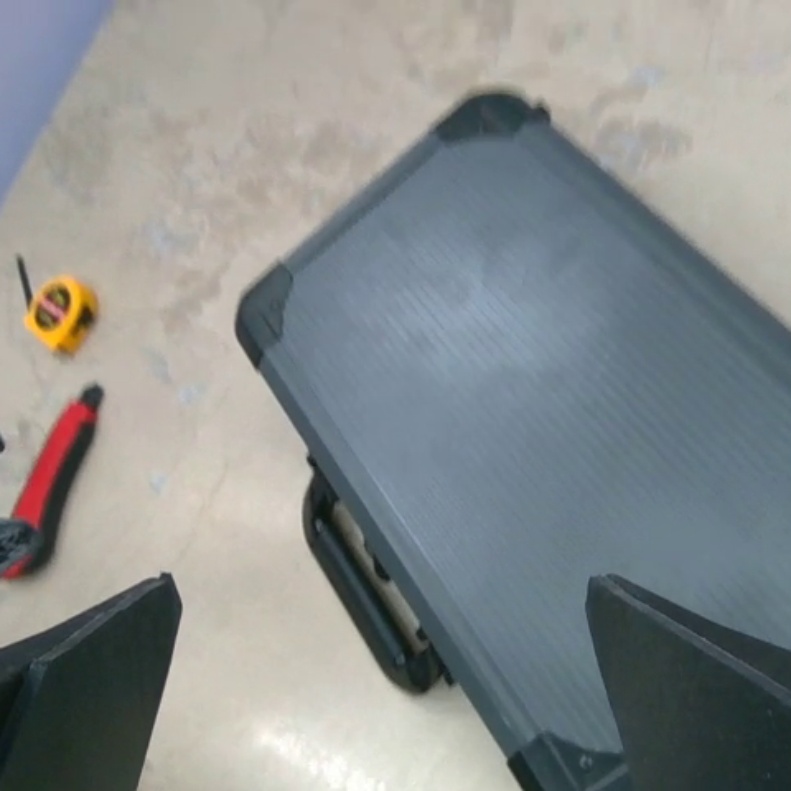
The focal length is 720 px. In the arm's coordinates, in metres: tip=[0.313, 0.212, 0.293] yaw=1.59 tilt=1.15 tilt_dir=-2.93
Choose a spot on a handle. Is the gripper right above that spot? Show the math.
Handle: pixel (412, 668)
Where the gripper would land: (547, 633)
Error right in the image ≈ -0.085 m
Error up in the image ≈ -0.010 m
Image right, in the arm's axes = (cos(yaw), sin(yaw)) = (cos(1.59), sin(1.59)) = (-0.019, 1.000)
Image up, in the arm's axes = (-sin(yaw), cos(yaw)) = (-1.000, -0.019)
Move = error right * image right + error up * image up = -0.085 * (-0.019, 1.000) + (-0.010) * (-1.000, -0.019) = (0.012, -0.085) m
Target = tip + move = (0.313, 0.212) + (0.012, -0.085) = (0.325, 0.127) m
Distance to move = sqrt(0.012^2 + (-0.085)^2) = 0.086 m
Lined up (within 0.02 m)? 0.086 >= 0.02, so no
